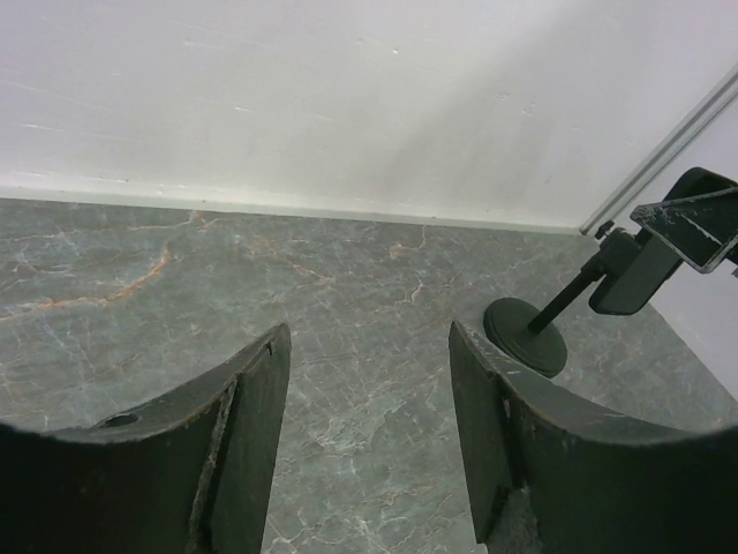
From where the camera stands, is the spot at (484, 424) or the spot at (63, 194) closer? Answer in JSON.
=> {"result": "spot at (484, 424)"}
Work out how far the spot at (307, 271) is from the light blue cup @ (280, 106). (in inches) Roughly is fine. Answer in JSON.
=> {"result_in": null}
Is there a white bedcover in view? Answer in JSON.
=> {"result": false}
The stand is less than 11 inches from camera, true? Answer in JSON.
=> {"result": false}
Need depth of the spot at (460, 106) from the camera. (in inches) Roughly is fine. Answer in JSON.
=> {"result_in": 22}
